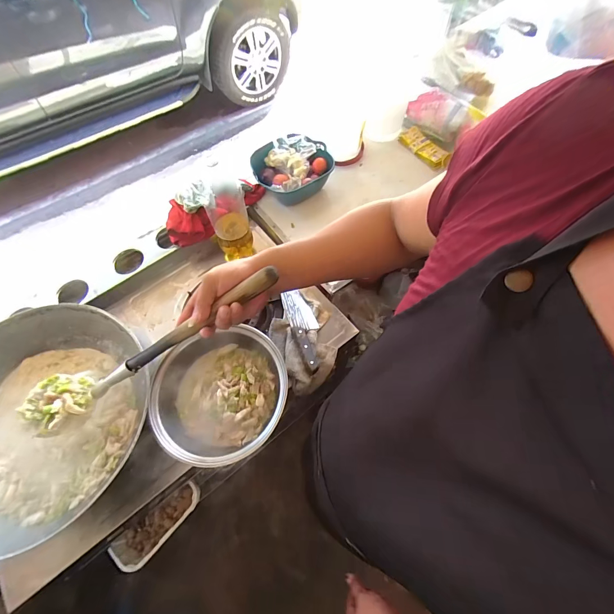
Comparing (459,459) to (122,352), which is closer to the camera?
(459,459)

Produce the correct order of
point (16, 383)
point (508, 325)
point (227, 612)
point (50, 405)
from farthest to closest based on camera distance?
point (227, 612) → point (16, 383) → point (50, 405) → point (508, 325)

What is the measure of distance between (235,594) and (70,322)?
1.281 metres

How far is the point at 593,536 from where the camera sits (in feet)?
0.521

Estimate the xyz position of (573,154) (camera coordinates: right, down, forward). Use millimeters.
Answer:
(160, -91, 189)

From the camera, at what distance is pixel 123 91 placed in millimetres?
2215

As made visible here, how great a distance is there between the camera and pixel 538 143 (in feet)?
0.674

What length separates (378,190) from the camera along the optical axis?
97.6 centimetres

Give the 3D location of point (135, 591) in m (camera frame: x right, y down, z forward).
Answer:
(-0.655, 1.085, 1.200)

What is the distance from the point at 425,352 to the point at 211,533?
4.964 feet

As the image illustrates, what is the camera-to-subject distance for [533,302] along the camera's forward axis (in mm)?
186

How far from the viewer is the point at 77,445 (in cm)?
61.7

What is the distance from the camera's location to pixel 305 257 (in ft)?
1.573

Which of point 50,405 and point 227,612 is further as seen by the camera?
point 227,612

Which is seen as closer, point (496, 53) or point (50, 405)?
point (50, 405)

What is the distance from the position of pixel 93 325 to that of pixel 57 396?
0.163 metres

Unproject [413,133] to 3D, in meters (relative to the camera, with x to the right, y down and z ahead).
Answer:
(0.352, -0.573, 1.041)

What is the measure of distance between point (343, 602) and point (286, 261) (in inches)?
56.92

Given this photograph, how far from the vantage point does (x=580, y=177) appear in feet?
0.597

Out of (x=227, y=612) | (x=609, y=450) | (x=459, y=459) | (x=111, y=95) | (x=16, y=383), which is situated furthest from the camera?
(x=111, y=95)

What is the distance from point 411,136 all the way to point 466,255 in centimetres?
98.0

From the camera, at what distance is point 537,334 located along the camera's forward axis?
181mm

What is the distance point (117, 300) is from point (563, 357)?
36.14 inches
